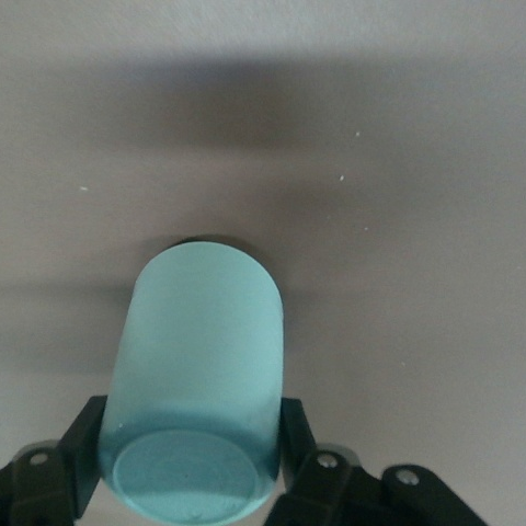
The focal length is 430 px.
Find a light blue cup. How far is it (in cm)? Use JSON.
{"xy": [191, 455], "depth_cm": 12.1}
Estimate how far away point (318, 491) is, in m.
0.10
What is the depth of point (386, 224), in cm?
18.7
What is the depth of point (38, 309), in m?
0.22
